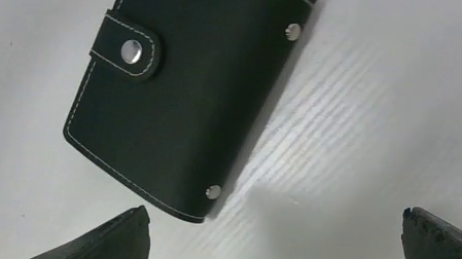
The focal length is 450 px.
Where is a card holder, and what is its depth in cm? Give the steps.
Pixel: (203, 23)
Opposite edges: (99, 30), (259, 111)
Apparent size = √((259 - 99)² + (111 - 30)²) = 179 px
Physical size ≈ 7.5 cm
Distance = focal length · physical size / apparent size = 450 · 7.5 / 179 = 18.9 cm
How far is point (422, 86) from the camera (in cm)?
16.6
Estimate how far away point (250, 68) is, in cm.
17.1
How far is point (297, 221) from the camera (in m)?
0.184
